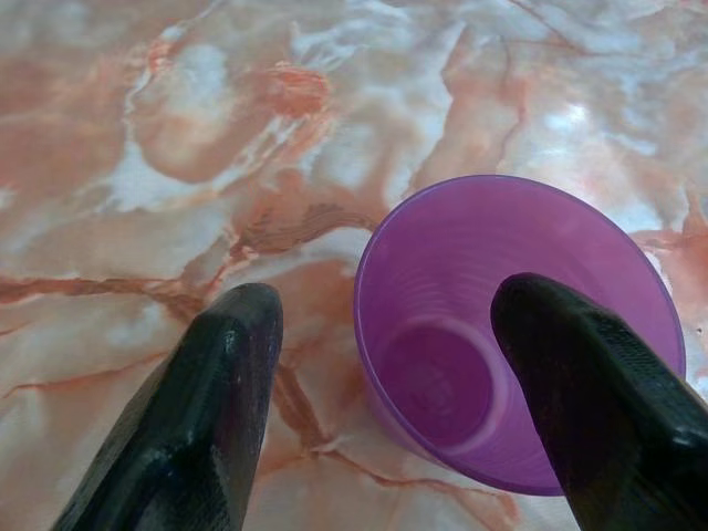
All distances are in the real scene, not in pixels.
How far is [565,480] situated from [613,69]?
0.875ft

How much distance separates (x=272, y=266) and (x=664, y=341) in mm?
140

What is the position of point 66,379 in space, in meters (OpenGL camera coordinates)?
(-0.108, -0.043, -0.167)

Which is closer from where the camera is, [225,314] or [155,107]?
[225,314]

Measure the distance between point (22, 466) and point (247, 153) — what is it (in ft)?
0.50

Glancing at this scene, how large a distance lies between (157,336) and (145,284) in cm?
2.4

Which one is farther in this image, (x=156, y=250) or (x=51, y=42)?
(x=51, y=42)

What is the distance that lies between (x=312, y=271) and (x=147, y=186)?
8.8 cm

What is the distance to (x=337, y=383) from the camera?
17.1 centimetres

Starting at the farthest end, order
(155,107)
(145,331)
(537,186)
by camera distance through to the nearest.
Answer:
1. (155,107)
2. (145,331)
3. (537,186)

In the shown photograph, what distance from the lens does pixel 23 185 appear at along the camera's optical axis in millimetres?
204

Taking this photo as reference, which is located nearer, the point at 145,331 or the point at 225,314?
the point at 225,314

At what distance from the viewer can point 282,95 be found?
0.778 ft

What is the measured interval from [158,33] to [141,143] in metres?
0.08

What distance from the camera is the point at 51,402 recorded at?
0.534ft

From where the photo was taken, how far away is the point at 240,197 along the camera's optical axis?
0.682 feet

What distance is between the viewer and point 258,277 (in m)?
0.19

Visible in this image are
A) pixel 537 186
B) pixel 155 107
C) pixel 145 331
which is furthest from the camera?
pixel 155 107

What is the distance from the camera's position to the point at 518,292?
0.311 feet

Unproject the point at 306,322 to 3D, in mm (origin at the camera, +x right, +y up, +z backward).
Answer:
(-20, -23, -182)

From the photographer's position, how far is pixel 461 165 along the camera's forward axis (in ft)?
0.73

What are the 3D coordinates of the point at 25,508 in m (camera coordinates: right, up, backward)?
(-0.108, -0.079, -0.147)

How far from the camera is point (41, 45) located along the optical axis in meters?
0.24
